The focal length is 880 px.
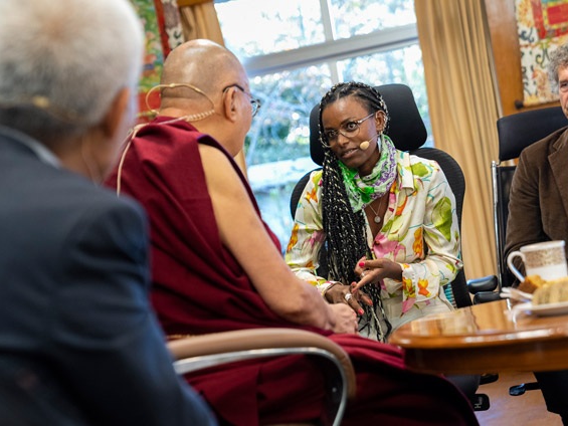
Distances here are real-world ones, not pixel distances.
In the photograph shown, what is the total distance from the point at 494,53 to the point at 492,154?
611mm

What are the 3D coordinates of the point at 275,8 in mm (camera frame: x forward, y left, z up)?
(6087, 56, 1417)

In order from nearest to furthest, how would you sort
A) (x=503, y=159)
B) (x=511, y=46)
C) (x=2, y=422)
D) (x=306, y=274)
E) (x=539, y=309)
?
(x=2, y=422) < (x=539, y=309) < (x=306, y=274) < (x=503, y=159) < (x=511, y=46)

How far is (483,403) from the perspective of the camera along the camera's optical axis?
3232 mm

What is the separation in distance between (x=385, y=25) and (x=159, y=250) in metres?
4.33

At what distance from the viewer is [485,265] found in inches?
212

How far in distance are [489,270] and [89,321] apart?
4.78 metres

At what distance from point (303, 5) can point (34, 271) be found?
17.7 ft

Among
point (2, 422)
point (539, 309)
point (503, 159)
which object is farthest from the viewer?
point (503, 159)

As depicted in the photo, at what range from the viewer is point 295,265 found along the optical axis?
2.94 m

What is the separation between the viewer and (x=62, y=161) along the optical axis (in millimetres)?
1031

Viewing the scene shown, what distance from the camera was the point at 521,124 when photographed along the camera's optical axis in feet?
12.3

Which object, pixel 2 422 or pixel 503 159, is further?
pixel 503 159

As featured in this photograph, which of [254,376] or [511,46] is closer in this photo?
[254,376]

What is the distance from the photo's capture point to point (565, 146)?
9.24 ft

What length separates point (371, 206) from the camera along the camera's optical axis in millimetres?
2919

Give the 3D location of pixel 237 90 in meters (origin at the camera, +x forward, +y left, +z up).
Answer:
(2.21, 0.12, 0.31)

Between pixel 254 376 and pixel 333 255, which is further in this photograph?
pixel 333 255

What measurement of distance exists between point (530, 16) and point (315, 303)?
3578mm

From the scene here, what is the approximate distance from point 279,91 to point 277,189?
2.21 ft

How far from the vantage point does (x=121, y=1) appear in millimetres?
1080

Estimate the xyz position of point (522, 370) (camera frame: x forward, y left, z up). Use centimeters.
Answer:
(149, -41, -27)

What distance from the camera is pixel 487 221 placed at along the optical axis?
17.6 feet
